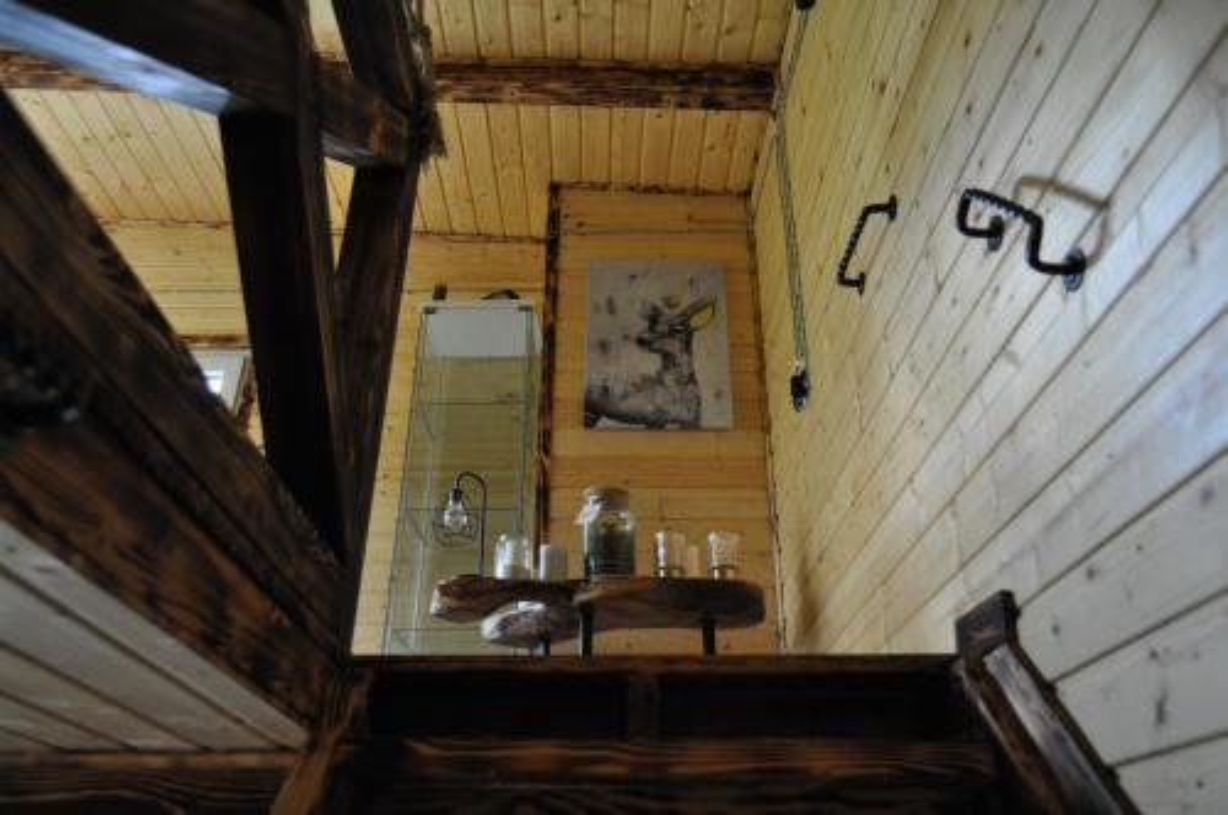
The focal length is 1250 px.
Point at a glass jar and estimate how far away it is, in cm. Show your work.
Pixel: (607, 531)
Edges: (605, 487), (612, 573)
Apparent size = sqrt((612 - 605)**2 + (573 - 487)**2) = 86 px
Actual size ~ 22.0 cm
Distance from the camera = focal length * actual size / apparent size = 1250 * 22.0 / 86 = 319.8 cm
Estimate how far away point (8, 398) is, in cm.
139.0
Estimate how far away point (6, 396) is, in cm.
138.7
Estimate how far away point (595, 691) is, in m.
2.291
